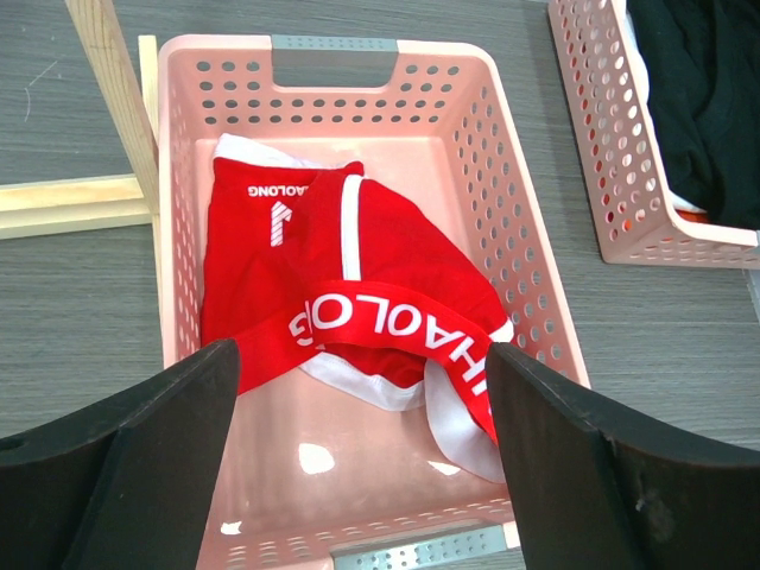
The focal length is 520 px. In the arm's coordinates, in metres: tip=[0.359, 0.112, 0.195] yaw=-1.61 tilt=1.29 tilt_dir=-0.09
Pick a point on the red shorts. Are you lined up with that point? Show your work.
Red shorts: pixel (371, 261)
Spot straight below the gripper: (313, 438)
Error right in the image: about 0.023 m
Error up in the image: about 0.083 m
Image right, in the arm's axes = (cos(yaw), sin(yaw)) = (cos(-1.61), sin(-1.61)) = (-0.039, -0.999)
Image up, in the arm's axes = (-sin(yaw), cos(yaw)) = (0.999, -0.039)
Move = error right * image right + error up * image up = 0.023 * (-0.039, -0.999) + 0.083 * (0.999, -0.039) = (0.082, -0.026) m
Target = tip + move = (0.359, 0.112) + (0.082, -0.026) = (0.441, 0.086) m
Distance to move = sqrt(0.082^2 + (-0.026)^2) = 0.086 m
Lined up (within 0.02 m)? 0.086 >= 0.02, so no
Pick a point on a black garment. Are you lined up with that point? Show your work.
Black garment: pixel (751, 106)
Spot straight below the gripper: (313, 438)
Error right in the image: about 0.333 m
Error up in the image: about 0.252 m
Image right, in the arm's axes = (cos(yaw), sin(yaw)) = (cos(-1.61), sin(-1.61)) = (-0.039, -0.999)
Image up, in the arm's axes = (-sin(yaw), cos(yaw)) = (0.999, -0.039)
Move = error right * image right + error up * image up = 0.333 * (-0.039, -0.999) + 0.252 * (0.999, -0.039) = (0.239, -0.342) m
Target = tip + move = (0.359, 0.112) + (0.239, -0.342) = (0.598, -0.230) m
Distance to move = sqrt(0.239^2 + (-0.342)^2) = 0.417 m
Lined up (within 0.02 m)? 0.417 >= 0.02, so no
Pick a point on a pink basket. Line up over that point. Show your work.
Pink basket: pixel (335, 95)
Spot straight below the gripper: (313, 438)
Error right in the image: about 0.002 m
Error up in the image: about 0.221 m
Image right, in the arm's axes = (cos(yaw), sin(yaw)) = (cos(-1.61), sin(-1.61)) = (-0.039, -0.999)
Image up, in the arm's axes = (-sin(yaw), cos(yaw)) = (0.999, -0.039)
Move = error right * image right + error up * image up = 0.002 * (-0.039, -0.999) + 0.221 * (0.999, -0.039) = (0.221, -0.011) m
Target = tip + move = (0.359, 0.112) + (0.221, -0.011) = (0.580, 0.101) m
Distance to move = sqrt(0.221^2 + (-0.011)^2) = 0.221 m
Lined up already (within 0.02 m)? 0.221 >= 0.02, so no
